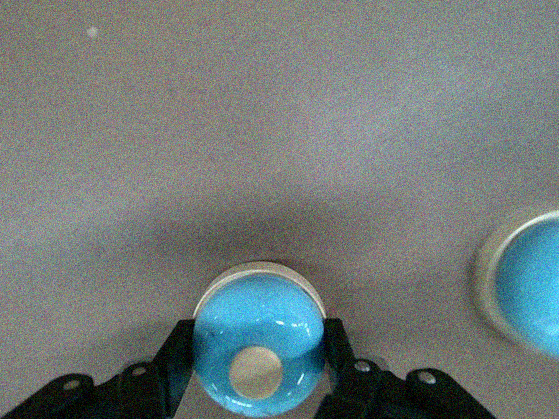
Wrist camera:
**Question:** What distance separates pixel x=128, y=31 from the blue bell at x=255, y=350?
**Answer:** about 6.1 inches

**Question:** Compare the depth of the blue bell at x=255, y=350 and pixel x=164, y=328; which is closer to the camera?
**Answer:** the blue bell at x=255, y=350

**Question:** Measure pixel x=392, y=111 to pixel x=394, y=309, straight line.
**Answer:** about 3.6 inches

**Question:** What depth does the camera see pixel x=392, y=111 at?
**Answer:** about 6.0 inches

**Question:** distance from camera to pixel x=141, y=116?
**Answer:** about 6.4 inches

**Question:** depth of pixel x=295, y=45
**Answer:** about 6.0 inches

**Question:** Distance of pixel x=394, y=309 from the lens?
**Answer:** about 6.3 inches

